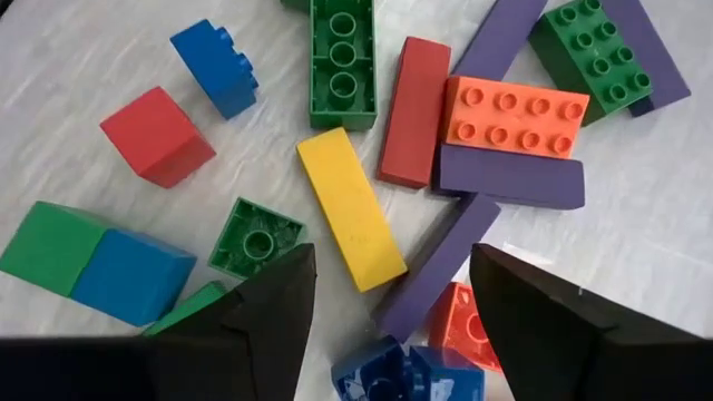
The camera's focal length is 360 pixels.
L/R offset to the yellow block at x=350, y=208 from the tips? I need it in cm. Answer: left: 1.3 cm
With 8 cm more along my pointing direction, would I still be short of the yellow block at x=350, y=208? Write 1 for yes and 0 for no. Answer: 0
